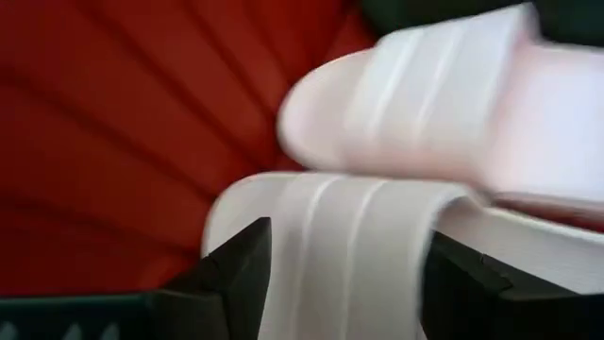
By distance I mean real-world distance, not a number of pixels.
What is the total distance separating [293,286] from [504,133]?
11.4cm

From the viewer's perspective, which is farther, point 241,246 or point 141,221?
point 141,221

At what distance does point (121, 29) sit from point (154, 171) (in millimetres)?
59

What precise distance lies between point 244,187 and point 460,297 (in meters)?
0.13

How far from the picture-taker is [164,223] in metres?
0.15

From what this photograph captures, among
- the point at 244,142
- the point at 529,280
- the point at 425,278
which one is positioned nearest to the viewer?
the point at 529,280

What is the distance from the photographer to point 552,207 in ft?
0.40

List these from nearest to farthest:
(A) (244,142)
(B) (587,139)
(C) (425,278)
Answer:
(C) (425,278) → (B) (587,139) → (A) (244,142)

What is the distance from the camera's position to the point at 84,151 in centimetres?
11.3

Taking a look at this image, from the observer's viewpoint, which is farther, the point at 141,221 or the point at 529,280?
the point at 141,221

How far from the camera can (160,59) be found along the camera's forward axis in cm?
12.9

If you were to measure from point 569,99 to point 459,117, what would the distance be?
56mm

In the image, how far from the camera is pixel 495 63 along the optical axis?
127mm

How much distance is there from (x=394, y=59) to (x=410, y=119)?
0.130 ft

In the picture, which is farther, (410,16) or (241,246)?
(410,16)

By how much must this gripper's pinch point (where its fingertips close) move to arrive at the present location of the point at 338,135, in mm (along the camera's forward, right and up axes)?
(52, 8, 39)

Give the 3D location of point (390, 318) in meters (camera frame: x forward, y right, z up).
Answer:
(0.090, 0.025, -0.043)

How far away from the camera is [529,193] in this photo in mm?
126

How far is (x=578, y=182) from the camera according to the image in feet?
0.40

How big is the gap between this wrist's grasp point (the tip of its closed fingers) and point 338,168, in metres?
0.06

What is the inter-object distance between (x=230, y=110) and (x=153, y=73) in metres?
0.05

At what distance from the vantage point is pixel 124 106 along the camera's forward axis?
0.397ft

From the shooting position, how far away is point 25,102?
0.10m

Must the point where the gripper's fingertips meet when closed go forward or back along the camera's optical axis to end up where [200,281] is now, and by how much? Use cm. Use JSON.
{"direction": "back", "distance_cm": 4.7}

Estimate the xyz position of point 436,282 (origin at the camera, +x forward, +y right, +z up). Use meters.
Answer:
(0.078, 0.034, -0.028)

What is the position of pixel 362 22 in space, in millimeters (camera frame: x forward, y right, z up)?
(229, 44, 114)

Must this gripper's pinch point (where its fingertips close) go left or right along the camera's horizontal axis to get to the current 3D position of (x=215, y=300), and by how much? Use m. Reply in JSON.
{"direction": "left", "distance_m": 0.027}
